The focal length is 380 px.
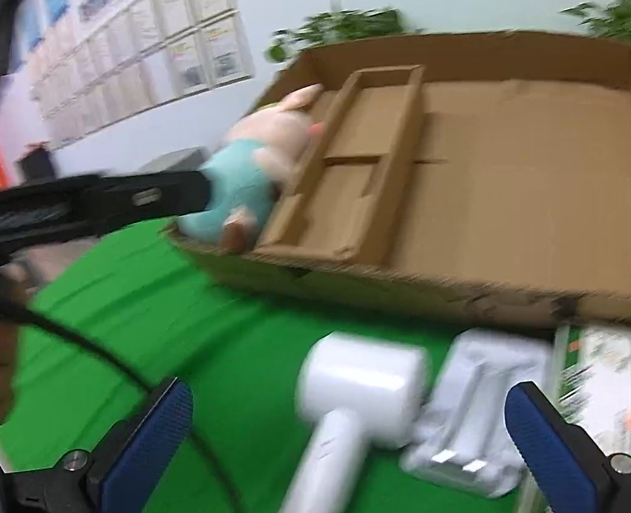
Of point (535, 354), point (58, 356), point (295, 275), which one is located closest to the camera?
point (535, 354)

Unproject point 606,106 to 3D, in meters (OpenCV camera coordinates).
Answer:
(0.319, -0.173, 0.300)

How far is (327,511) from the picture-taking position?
0.479 feet

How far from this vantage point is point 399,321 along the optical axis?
261 mm

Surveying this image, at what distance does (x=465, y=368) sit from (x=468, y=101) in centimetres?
32.5

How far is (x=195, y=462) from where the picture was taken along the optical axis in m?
0.208

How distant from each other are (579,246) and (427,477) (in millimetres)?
205

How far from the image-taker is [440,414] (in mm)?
182

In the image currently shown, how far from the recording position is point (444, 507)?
0.150 meters

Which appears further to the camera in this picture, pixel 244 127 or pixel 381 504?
pixel 244 127

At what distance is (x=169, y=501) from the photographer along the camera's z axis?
0.609ft

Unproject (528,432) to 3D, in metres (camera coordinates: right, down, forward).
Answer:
(0.058, 0.049, 0.083)

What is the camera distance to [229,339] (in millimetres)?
296

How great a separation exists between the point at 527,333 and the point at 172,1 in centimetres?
203.9

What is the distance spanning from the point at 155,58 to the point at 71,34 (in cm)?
108.0

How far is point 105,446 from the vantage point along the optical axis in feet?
0.235

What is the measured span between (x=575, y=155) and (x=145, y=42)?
7.127 ft

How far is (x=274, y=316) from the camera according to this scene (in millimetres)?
303

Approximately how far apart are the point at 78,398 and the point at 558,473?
357mm

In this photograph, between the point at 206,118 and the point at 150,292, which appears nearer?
the point at 150,292

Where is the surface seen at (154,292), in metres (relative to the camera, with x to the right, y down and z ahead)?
(-0.178, 0.039, 0.385)

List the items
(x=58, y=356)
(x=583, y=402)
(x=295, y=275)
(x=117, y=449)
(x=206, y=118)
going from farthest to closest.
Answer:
(x=206, y=118)
(x=58, y=356)
(x=295, y=275)
(x=583, y=402)
(x=117, y=449)
